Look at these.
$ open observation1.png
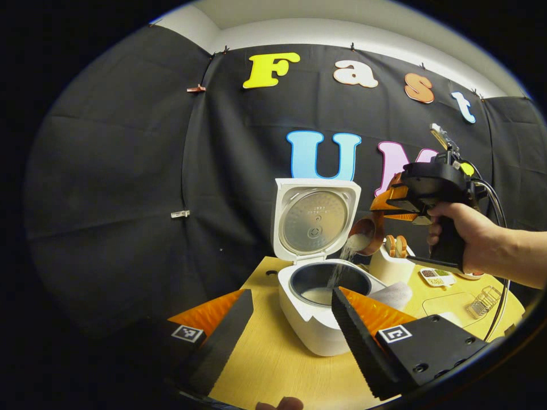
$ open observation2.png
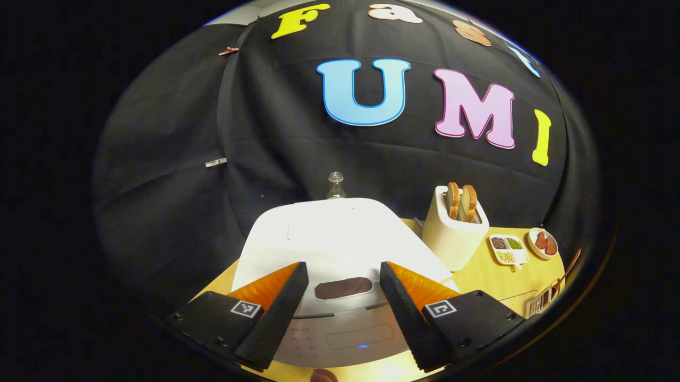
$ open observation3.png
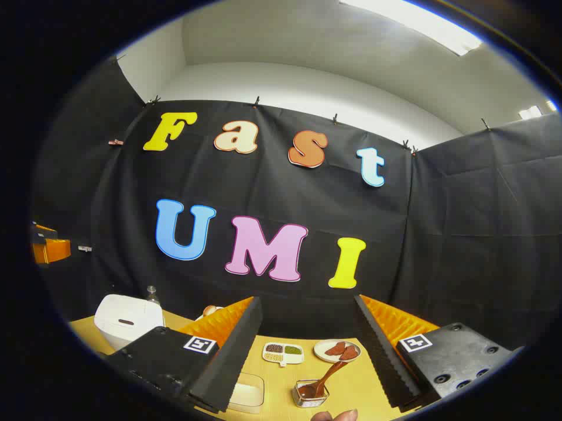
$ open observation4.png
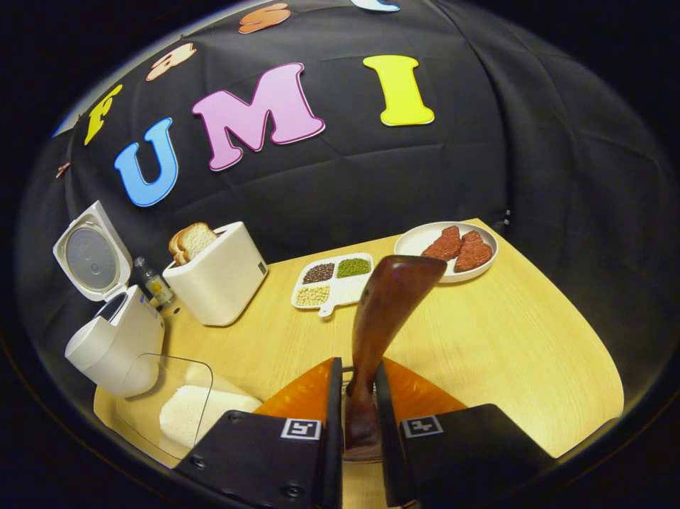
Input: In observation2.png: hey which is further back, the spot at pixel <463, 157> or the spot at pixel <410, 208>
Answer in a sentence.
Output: As for the spot at pixel <463, 157> and the spot at pixel <410, 208>, the farther away is the spot at pixel <410, 208>.
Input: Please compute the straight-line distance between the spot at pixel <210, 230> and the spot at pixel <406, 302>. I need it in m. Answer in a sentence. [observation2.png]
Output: The spot at pixel <406, 302> lies at a distance from the spot at pixel <210, 230> of about 0.899 m.
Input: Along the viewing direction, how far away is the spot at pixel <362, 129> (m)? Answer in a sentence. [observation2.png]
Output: The spot at pixel <362, 129> sits 0.520 m from the camera.
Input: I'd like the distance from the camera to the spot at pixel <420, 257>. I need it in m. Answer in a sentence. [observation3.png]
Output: Along the camera's viewing axis, the spot at pixel <420, 257> is 0.772 m out.
